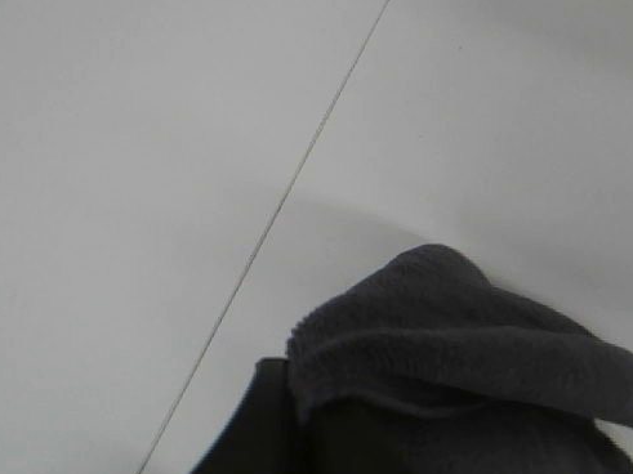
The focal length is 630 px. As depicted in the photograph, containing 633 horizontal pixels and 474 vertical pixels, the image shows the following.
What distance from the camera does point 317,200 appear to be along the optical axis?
559mm

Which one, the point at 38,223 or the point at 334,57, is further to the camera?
the point at 38,223

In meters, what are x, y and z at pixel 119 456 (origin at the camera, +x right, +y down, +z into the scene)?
(-0.172, 0.191, 0.552)

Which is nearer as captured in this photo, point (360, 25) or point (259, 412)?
point (259, 412)

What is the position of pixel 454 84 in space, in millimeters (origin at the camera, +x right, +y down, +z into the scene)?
(116, -129, 545)

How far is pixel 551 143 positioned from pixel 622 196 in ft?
0.214

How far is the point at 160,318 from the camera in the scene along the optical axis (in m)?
0.580

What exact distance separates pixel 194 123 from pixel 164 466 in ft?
1.068

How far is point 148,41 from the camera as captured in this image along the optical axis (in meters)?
0.696

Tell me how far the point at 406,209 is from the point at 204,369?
0.221 meters

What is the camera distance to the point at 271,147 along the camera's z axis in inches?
23.37

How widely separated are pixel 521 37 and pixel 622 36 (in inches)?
2.91

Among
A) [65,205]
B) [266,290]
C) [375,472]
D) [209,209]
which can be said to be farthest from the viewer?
[65,205]

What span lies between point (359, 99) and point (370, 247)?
14.1 cm

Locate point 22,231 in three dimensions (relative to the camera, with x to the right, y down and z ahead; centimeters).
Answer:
(-31.7, -0.6, 67.8)

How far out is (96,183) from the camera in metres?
0.660

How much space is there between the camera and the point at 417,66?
22.18 inches

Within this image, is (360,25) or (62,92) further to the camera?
(62,92)

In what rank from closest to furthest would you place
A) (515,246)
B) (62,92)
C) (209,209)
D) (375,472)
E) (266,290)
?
(375,472), (515,246), (266,290), (209,209), (62,92)

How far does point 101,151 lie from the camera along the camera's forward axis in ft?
2.205

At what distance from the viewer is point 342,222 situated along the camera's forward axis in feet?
1.784

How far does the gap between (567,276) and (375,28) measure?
28.3 cm

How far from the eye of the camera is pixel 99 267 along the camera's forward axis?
2.048 feet
